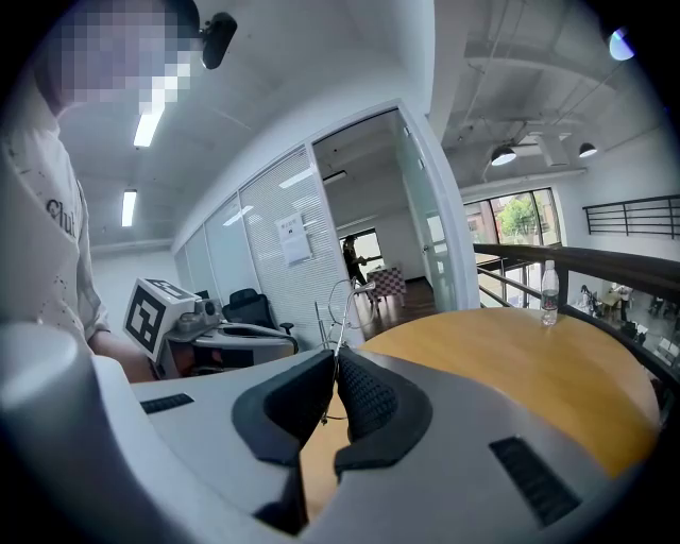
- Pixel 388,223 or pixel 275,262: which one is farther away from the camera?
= pixel 388,223
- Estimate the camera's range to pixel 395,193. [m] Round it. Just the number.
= 3.6
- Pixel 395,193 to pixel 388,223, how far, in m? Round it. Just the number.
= 0.8
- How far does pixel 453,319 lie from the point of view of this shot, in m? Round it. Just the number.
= 0.6
